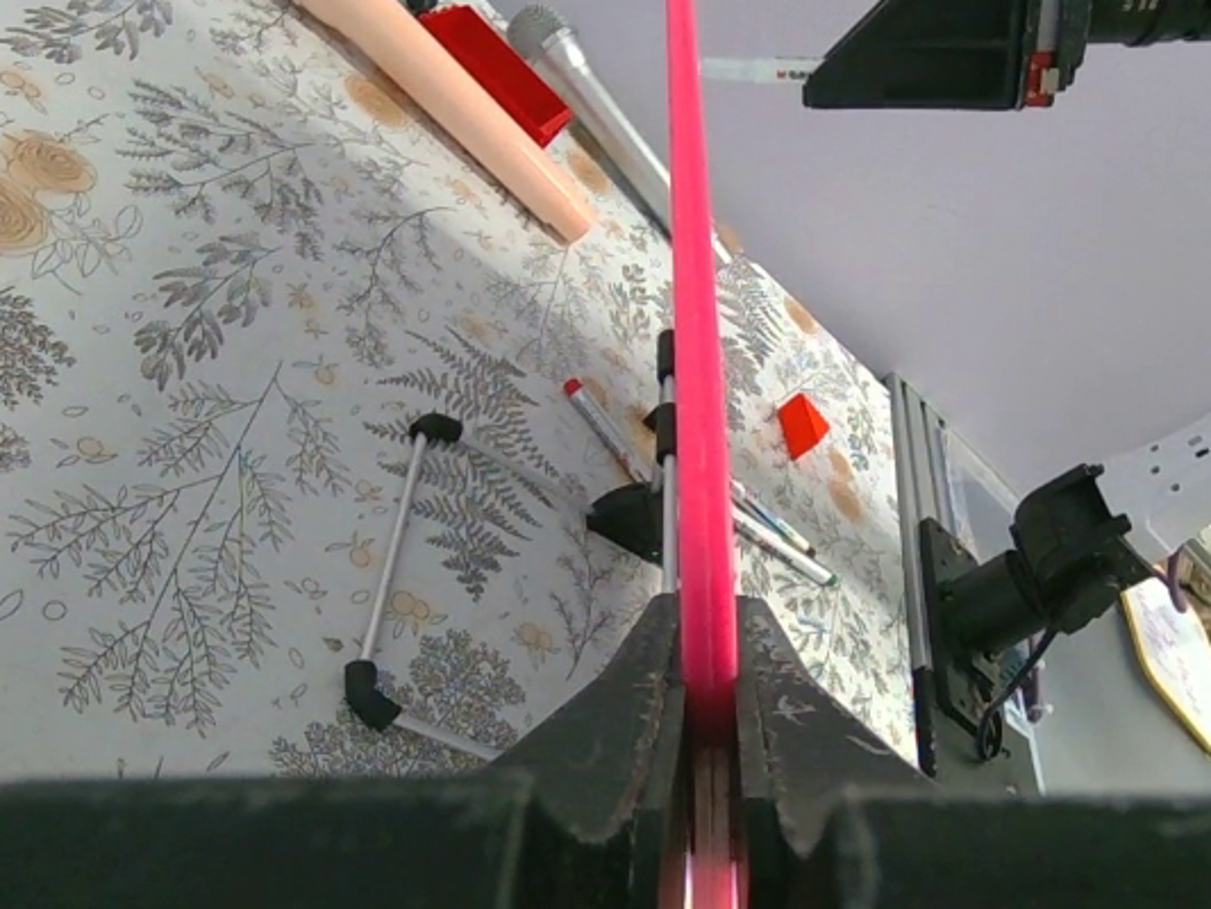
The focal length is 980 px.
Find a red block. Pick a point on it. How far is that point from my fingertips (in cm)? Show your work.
Where the fingertips would meet: at (710, 617), depth ≈ 14.9 cm
Red block: at (462, 30), depth ≈ 61.3 cm
Ahead = object depth - fingertip depth = 61.3 - 14.9 = 46.4 cm
Right of the fingertips ≈ -16.4 cm
Down from the fingertips ≈ -31.2 cm
Total distance = √(ahead² + right² + down²) = √(46.4² + (-16.4)² + (-31.2)²) = 58.3 cm
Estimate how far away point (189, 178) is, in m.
0.418
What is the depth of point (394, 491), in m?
0.406
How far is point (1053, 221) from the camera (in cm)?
86.0
